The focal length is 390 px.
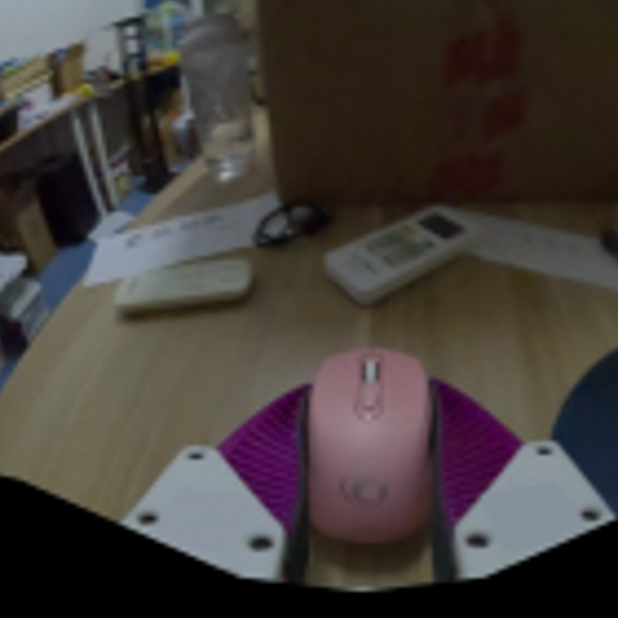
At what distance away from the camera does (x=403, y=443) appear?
4.72 inches

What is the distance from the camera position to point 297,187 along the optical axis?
1.222 feet

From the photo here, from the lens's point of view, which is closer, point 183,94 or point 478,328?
point 478,328

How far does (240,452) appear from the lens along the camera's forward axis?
0.107 metres

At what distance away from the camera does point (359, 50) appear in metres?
0.271

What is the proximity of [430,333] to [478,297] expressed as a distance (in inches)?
2.09

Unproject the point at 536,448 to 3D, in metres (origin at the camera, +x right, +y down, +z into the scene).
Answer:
(0.062, 0.043, 0.091)

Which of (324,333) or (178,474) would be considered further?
(324,333)

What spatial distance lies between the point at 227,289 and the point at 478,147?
265 mm

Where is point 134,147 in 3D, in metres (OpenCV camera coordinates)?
(-1.224, -1.021, 2.265)

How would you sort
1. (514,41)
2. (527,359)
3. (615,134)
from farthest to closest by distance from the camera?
(615,134), (514,41), (527,359)

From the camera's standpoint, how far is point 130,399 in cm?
23.3

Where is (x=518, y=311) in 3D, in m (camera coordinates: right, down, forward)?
(0.149, 0.006, 0.249)

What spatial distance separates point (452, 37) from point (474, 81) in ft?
0.153

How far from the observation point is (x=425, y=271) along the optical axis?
0.285 m

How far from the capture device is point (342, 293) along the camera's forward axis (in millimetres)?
290

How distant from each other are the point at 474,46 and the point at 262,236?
0.260m

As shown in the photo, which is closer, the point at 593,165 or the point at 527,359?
the point at 527,359

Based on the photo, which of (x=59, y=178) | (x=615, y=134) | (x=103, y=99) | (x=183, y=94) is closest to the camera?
(x=615, y=134)

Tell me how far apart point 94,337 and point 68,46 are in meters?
2.355

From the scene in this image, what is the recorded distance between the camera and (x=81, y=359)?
263 mm

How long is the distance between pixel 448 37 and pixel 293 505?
0.343 meters

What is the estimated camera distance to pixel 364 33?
259 millimetres
